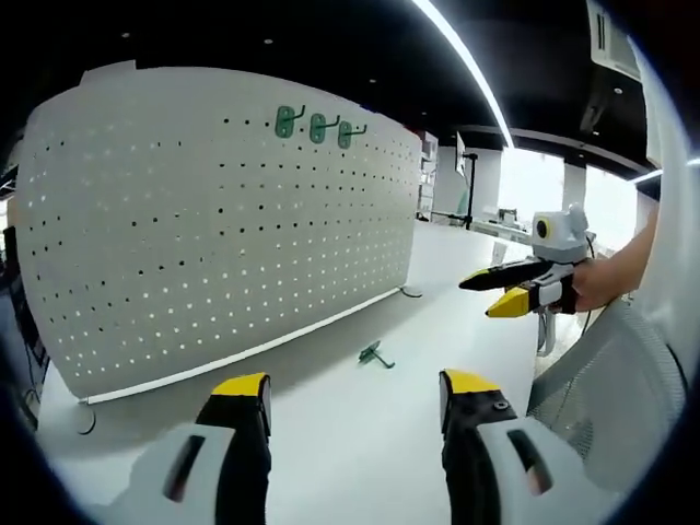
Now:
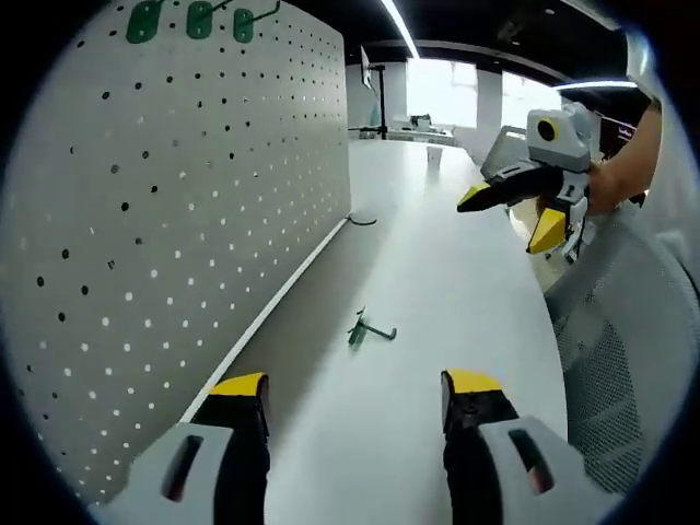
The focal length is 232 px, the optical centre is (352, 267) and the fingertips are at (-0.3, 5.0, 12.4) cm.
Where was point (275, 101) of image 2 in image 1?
[359, 191]
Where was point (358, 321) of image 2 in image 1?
[370, 347]
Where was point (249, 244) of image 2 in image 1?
[307, 282]
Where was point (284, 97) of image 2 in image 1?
[367, 190]
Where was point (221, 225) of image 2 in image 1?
[293, 264]
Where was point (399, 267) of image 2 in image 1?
[422, 329]
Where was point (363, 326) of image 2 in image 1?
[374, 353]
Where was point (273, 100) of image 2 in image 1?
[358, 191]
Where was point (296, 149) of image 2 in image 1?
[370, 227]
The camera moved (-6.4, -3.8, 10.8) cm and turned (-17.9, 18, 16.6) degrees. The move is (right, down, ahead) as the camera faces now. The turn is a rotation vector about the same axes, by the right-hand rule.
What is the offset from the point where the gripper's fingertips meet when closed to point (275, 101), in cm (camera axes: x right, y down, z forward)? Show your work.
In image 1: (359, 191)
Lens distortion: too large to triangulate
Estimated depth ≈ 18.5 cm
Right of the camera ≈ -8.1 cm
Down from the camera ≈ -17.2 cm
Offset = (right, down, depth) − fingertips = (-8.1, -17.2, 18.5) − (-0.3, 5.0, 12.4) = (-7.8, -22.2, 6.1) cm
Between the fingers? no
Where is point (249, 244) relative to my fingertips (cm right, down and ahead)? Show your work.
In image 1: (307, 282)
Lens distortion: too large to triangulate
Estimated depth ≈ 21.2 cm
Right of the camera ≈ -10.1 cm
Down from the camera ≈ -2.2 cm
Offset = (right, down, depth) − fingertips = (-10.1, -2.2, 21.2) − (-0.3, 5.0, 12.4) = (-9.8, -7.2, 8.8) cm
Between the fingers? no
